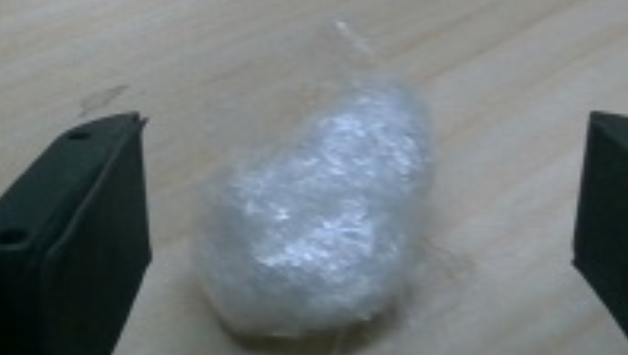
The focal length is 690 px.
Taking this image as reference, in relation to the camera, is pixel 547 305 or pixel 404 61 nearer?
pixel 547 305

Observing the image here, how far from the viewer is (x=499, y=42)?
0.154 meters

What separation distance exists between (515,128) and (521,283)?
33 millimetres

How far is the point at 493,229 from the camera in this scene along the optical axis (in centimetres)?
13.5

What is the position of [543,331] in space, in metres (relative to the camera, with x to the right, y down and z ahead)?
(0.041, 0.027, 0.126)

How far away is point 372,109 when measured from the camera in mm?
136

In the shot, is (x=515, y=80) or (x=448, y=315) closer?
(x=448, y=315)

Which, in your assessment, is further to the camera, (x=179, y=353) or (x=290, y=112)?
(x=290, y=112)

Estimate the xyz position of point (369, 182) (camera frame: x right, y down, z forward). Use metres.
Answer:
(0.010, 0.001, 0.128)

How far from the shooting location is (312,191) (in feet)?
0.416

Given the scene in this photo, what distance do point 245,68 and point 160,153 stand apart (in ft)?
0.089

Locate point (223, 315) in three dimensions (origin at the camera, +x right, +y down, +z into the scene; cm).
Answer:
(-1.6, 2.4, 12.3)

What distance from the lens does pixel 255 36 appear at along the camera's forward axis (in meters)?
0.155

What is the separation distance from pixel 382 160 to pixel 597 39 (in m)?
0.063

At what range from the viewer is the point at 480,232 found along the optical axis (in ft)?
0.441

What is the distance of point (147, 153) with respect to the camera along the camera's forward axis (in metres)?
0.143

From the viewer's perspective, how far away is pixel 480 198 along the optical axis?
137 millimetres

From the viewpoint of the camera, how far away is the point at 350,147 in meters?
0.131

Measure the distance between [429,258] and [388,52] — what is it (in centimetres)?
4.8
